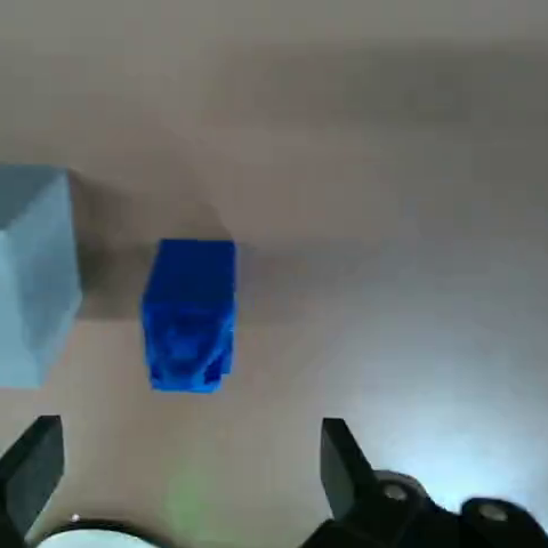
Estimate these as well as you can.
[request] Pulling the blue toy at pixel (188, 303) toward the side edge of the photo it's farthest from: left or right?
[reply] right
[request] For someone being photographed and looking back at this camera, is the blue toy on their right or left?
[reply] right
